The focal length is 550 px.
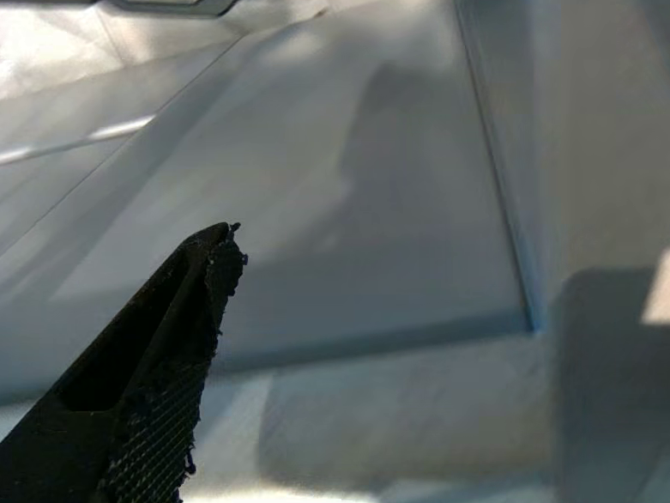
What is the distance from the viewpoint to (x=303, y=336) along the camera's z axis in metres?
0.209

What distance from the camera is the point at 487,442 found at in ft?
0.399

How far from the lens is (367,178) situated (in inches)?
11.98

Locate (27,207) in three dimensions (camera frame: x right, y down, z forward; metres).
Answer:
(-0.224, -0.032, 0.434)

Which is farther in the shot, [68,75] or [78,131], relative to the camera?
[68,75]

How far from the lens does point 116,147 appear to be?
503mm

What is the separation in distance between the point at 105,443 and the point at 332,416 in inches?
3.01

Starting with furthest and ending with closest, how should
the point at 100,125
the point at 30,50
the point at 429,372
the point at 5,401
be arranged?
1. the point at 30,50
2. the point at 100,125
3. the point at 5,401
4. the point at 429,372

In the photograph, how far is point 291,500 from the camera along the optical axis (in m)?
0.131

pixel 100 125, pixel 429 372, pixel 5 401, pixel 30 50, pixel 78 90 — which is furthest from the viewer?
pixel 30 50

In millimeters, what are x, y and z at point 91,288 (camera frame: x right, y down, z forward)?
(-120, 19, 290)

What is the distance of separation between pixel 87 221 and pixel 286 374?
0.857 feet

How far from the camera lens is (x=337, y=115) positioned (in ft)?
1.341

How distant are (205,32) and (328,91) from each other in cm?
50.0

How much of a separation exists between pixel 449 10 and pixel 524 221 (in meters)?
0.454

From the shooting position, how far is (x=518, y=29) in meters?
0.464

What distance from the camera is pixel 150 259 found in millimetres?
298

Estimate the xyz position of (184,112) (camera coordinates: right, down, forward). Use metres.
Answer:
(-0.140, -0.131, 0.542)

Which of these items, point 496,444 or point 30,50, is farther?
point 30,50

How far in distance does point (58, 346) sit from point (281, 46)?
52.5 centimetres

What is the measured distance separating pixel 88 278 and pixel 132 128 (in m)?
0.288

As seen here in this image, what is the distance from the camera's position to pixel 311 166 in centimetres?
34.1
